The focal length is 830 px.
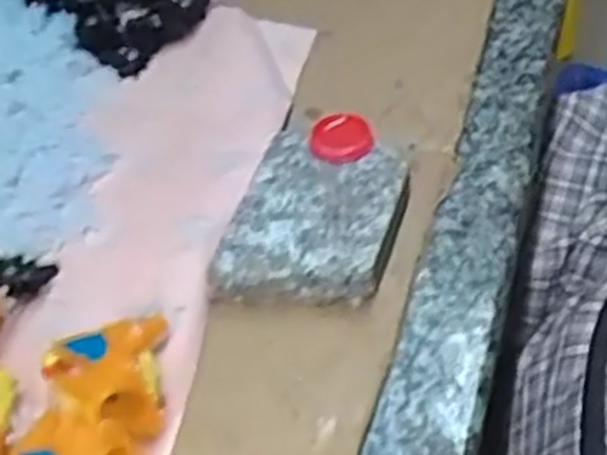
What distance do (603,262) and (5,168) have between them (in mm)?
296

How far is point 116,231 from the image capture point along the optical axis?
34.2cm

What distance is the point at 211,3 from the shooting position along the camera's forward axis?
0.435 meters

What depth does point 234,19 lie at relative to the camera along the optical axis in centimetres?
42.8

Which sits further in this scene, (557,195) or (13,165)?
(557,195)

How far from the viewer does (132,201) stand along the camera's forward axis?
35.6 cm

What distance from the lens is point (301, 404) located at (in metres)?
0.286

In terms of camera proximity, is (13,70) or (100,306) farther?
(13,70)

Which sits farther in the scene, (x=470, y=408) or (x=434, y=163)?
(x=434, y=163)

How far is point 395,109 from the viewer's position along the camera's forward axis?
385 millimetres

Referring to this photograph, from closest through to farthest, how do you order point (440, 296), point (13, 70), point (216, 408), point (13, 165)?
point (216, 408), point (440, 296), point (13, 165), point (13, 70)

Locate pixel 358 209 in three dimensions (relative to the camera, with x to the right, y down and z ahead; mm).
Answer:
(21, -7, 319)

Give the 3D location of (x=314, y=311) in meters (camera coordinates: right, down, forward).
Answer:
(0.004, 0.031, 0.311)

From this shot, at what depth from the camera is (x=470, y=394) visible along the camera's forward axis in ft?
0.951

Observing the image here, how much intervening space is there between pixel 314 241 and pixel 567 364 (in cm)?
14.2

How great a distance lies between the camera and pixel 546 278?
0.442 meters

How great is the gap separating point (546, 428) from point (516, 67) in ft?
0.568

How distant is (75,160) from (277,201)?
0.102 m

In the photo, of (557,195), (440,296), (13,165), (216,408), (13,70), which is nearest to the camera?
(216,408)

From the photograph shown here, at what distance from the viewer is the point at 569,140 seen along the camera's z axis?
482 mm

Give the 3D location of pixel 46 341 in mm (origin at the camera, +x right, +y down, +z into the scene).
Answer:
(-99, 44, 317)

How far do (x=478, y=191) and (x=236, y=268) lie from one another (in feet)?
0.380
